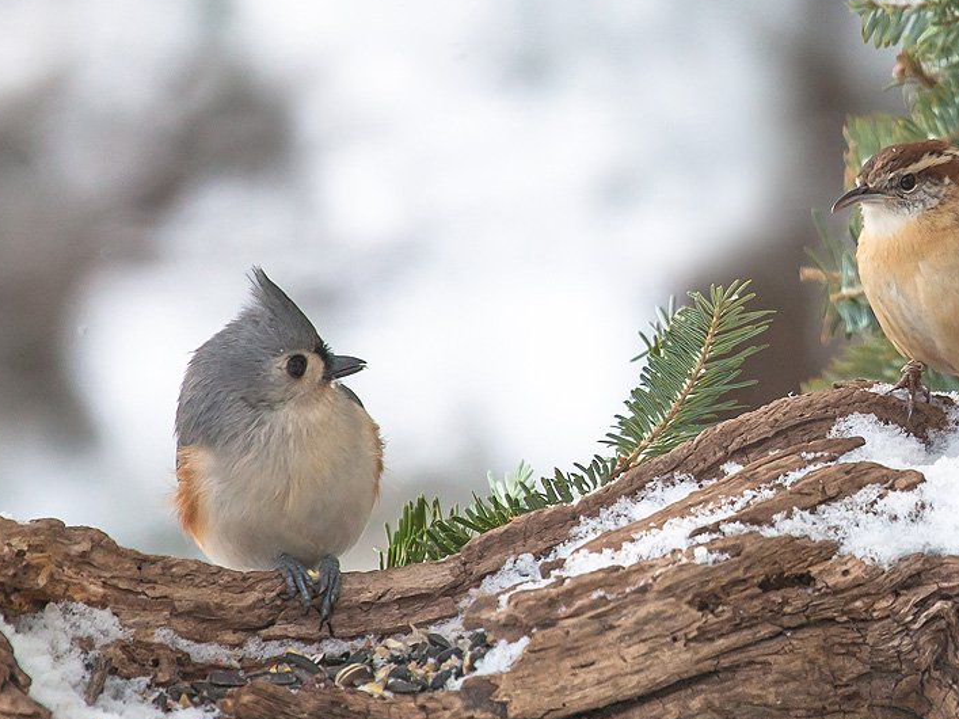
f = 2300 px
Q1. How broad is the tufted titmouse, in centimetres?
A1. 6.3

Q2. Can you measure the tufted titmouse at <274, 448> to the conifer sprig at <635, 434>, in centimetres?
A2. 11.5

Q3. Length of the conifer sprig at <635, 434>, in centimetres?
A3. 14.7

